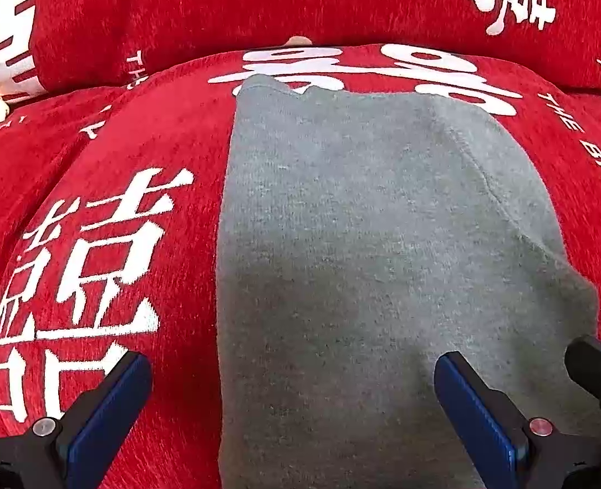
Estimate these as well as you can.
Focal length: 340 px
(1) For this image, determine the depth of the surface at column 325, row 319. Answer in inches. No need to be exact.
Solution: Looks like 6 inches.
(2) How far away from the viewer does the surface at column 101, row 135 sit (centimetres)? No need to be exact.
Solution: That's 35 centimetres.
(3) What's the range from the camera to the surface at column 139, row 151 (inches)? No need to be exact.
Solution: Estimated at 11 inches.
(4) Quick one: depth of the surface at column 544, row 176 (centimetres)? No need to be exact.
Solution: It's roughly 25 centimetres from the lens.
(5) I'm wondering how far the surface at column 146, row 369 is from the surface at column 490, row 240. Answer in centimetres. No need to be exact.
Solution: Approximately 17 centimetres.
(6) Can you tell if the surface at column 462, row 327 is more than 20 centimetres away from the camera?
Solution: nope
